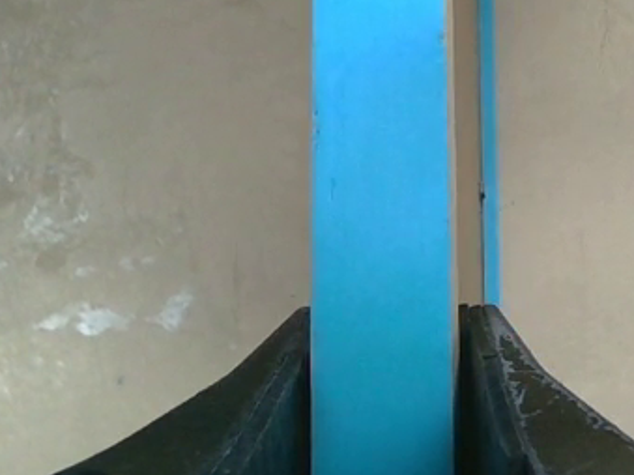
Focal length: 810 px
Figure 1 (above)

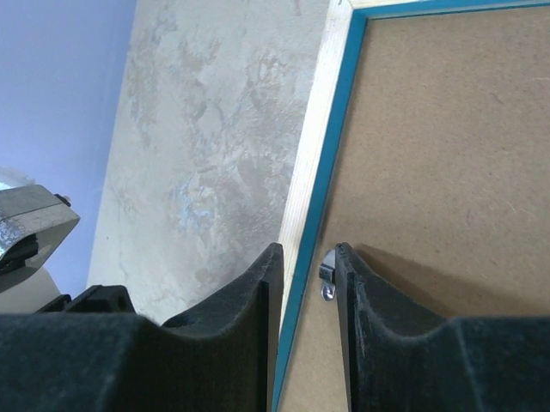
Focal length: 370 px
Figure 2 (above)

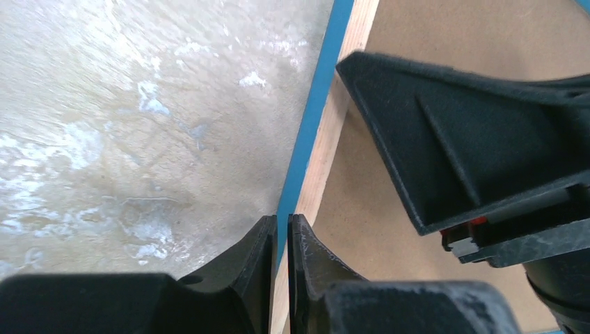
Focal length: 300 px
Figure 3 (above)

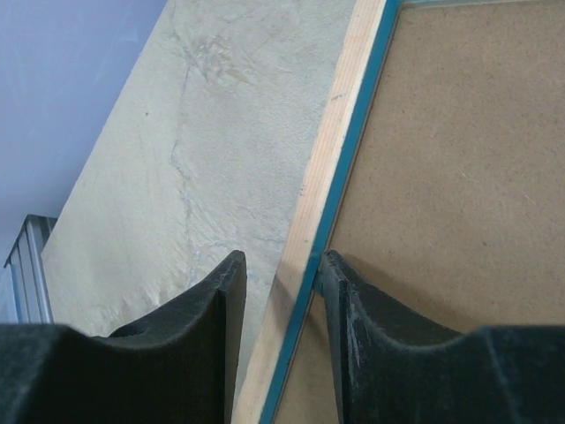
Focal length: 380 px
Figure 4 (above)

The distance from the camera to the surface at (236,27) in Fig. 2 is 24.4cm.
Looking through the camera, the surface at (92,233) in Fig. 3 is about 13.9cm away.
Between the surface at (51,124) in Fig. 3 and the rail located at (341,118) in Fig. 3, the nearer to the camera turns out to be the surface at (51,124) in Fig. 3.
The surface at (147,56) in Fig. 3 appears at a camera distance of 13.1cm.
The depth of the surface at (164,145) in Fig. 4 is 26.7cm.
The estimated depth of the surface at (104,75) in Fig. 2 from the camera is 46.0cm.
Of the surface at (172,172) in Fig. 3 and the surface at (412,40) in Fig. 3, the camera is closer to the surface at (172,172) in Fig. 3.
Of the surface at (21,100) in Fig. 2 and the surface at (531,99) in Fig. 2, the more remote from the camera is the surface at (21,100) in Fig. 2.
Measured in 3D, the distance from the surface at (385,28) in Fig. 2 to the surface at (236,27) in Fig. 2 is 13.2cm.
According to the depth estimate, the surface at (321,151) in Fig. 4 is 15.2cm from the camera.
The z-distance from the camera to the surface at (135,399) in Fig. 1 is 40.9cm.
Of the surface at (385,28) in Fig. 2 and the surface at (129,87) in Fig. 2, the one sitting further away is the surface at (129,87) in Fig. 2.
